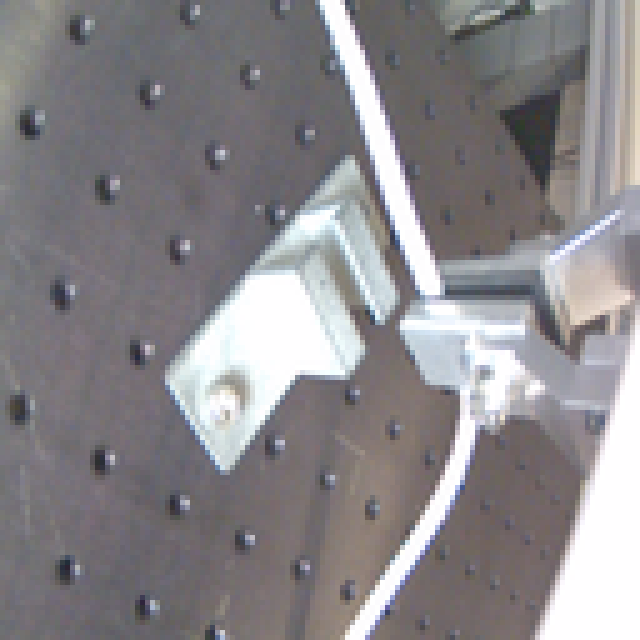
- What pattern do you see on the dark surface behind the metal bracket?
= It has a regular grid of small, round, dark dots that look like holes.
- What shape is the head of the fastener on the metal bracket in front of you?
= Round.
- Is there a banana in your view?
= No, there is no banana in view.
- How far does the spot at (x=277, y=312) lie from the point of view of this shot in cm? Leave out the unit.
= 15.4
